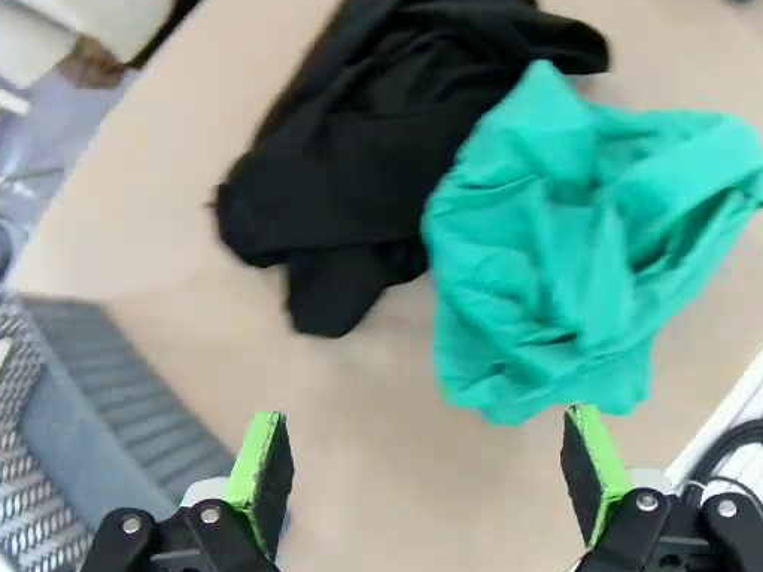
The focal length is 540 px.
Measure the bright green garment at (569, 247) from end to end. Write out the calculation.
Actual size ≈ 22.6 cm
Opposite edges: (468, 406), (656, 112)
Size in the image = √((656 - 468)² + (406 - 112)²) = 349 px
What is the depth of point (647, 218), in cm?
29.6
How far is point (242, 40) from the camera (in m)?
0.426
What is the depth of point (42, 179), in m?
1.336
